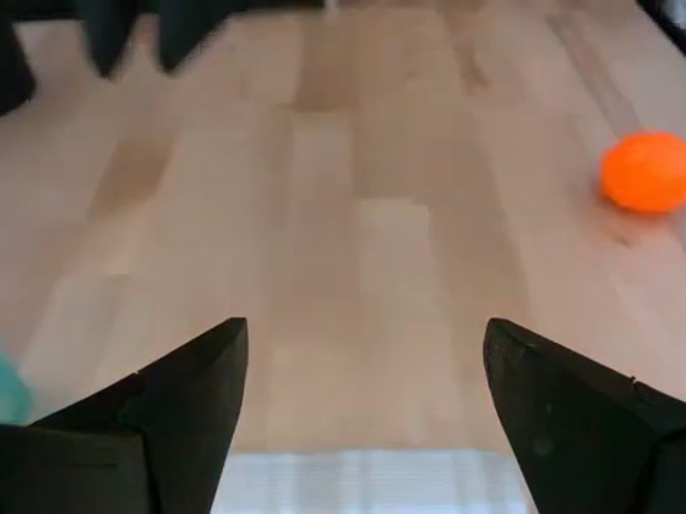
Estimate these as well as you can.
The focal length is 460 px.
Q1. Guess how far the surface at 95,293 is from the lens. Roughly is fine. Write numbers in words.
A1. Eleven inches.

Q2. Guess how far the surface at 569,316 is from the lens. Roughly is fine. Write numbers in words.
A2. Ten inches.

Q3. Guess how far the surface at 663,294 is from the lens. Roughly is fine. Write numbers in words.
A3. Ten inches.

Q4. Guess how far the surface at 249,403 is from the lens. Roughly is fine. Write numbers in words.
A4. Nine inches.

